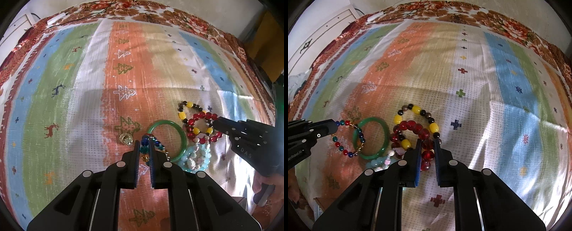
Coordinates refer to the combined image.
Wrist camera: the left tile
What's the z-distance of the striped patterned cloth at pixel [71, 99] from the camera? A rough figure will do. About 7 in from the camera.
Which is nearer in depth, point [81, 105] or point [114, 174]? point [114, 174]
Between the striped patterned cloth at pixel [71, 99] and point [81, 47], how far is it? A rough figure will do. Somewhere around 8 in.
In this picture, how far from the camera is point [180, 88]? A rough figure will do. Maybe 9 in.
whether point [81, 47] is farther from the viewer than point [110, 113]
Yes or no? Yes.
What's the depth of point [161, 91] in this frame? A rough figure will do. 8 in.
Checking: how far is point [150, 98] from my camera right now? A rough figure will do. Point [150, 98] sits about 8 in away.
